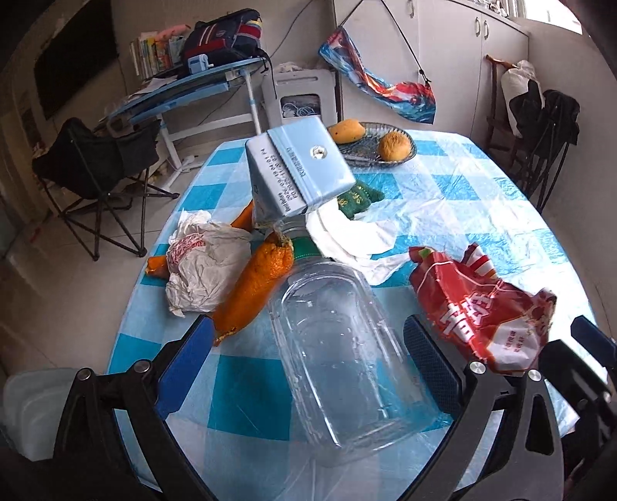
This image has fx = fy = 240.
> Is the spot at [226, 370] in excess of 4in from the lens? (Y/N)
Y.
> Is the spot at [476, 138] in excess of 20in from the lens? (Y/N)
Y.
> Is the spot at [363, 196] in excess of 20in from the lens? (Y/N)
N.
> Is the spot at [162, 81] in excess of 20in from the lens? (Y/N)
Y.
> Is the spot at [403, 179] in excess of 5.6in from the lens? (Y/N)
Y.
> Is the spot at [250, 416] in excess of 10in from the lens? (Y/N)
N.
